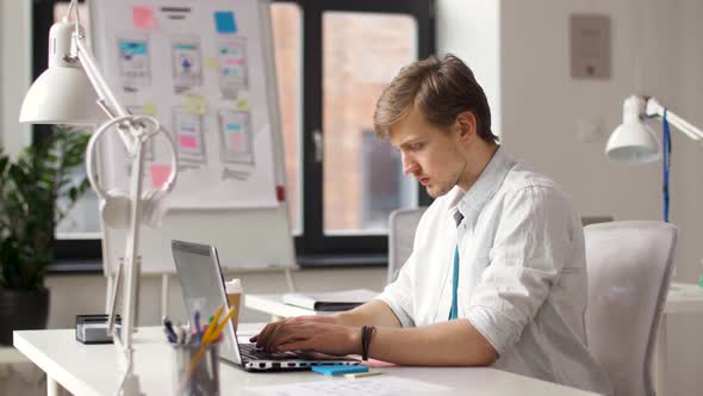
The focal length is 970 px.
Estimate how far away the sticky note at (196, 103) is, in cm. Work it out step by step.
Opposite edges: (183, 104), (206, 103)
Physical span parallel to the image plane ≈ 9.3 cm
Span in pixels = √((206 - 183)² + (104 - 103)²) = 23 px
Distance from the camera = focal length · physical span / span in pixels = 970 · 9.3 / 23 = 392.2 cm
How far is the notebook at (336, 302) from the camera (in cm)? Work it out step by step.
Opposite edges: (282, 300), (377, 295)
Physical span parallel to the image plane ≈ 27.1 cm
Span in pixels = √((377 - 282)² + (300 - 295)²) = 95 px
Distance from the camera = focal length · physical span / span in pixels = 970 · 27.1 / 95 = 276.7 cm
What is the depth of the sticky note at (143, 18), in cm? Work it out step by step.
Opposite edges: (143, 5), (143, 28)
Physical span parallel to the image plane ≈ 9.4 cm
Span in pixels = 28 - 5 = 23 px
Distance from the camera = focal length · physical span / span in pixels = 970 · 9.4 / 23 = 396.4 cm
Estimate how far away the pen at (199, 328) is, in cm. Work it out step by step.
Opposite edges: (196, 309), (199, 342)
Physical span parallel to the image plane ≈ 4.5 cm
Span in pixels = √((199 - 196)² + (342 - 309)²) = 33 px
Distance from the camera = focal length · physical span / span in pixels = 970 · 4.5 / 33 = 132.3 cm
